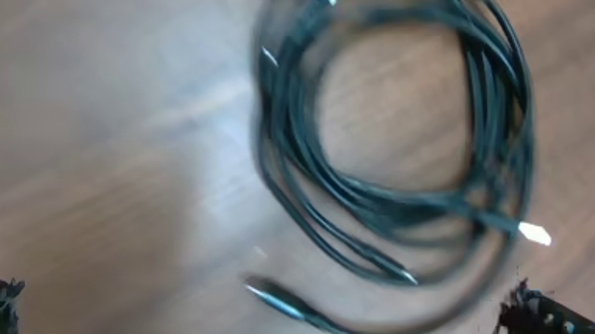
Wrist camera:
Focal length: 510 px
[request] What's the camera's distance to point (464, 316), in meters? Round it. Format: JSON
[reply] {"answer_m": 0.29}
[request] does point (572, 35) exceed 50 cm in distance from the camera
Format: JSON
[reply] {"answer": false}
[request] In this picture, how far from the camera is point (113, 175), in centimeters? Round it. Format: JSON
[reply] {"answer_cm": 24}
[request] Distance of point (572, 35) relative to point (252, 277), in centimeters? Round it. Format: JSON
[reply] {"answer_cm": 23}
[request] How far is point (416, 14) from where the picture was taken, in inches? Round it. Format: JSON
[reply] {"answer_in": 11}
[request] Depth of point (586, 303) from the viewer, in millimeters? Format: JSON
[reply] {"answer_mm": 304}
